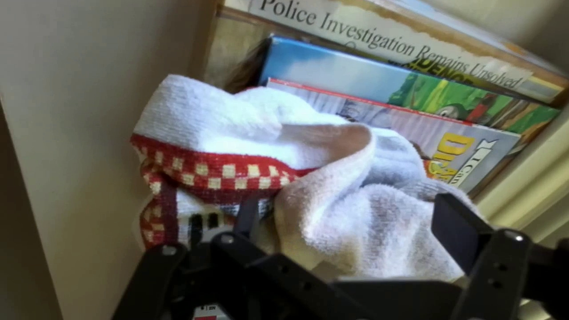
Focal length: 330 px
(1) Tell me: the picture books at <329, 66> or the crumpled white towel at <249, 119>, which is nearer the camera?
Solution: the crumpled white towel
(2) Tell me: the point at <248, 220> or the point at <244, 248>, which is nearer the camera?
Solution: the point at <244, 248>
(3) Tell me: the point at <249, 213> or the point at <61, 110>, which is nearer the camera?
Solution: the point at <249, 213>
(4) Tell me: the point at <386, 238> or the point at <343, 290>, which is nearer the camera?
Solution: the point at <343, 290>
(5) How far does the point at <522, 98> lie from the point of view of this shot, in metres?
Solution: 0.250 m
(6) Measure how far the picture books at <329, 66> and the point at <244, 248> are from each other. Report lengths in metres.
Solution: 0.127 m
